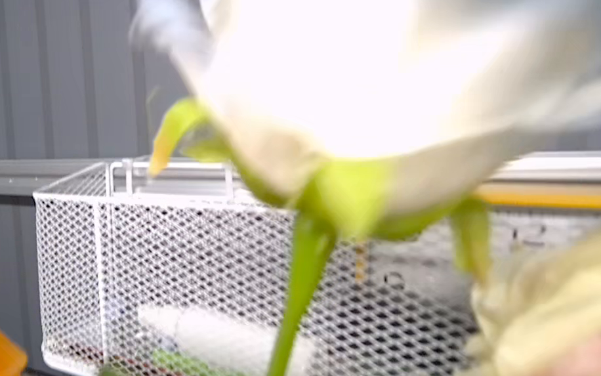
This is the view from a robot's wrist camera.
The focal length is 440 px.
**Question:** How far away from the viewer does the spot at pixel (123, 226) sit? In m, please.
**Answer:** Looks like 0.242 m.

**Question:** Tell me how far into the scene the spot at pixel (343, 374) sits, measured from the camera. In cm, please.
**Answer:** The camera is 21.5 cm from the spot at pixel (343, 374).

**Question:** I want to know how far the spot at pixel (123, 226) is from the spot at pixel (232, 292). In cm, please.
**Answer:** My estimate is 7.3 cm.

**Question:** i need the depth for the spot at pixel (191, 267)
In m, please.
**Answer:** It's 0.247 m away.

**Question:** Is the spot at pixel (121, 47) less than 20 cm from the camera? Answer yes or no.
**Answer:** no

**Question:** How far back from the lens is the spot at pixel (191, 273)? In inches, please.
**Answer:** I'd estimate 9.8 in.

